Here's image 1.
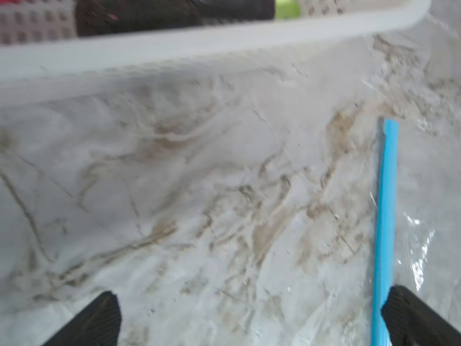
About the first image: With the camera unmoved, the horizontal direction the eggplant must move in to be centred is right.
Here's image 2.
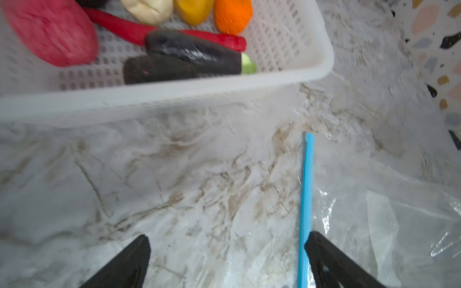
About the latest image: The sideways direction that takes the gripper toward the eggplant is left.
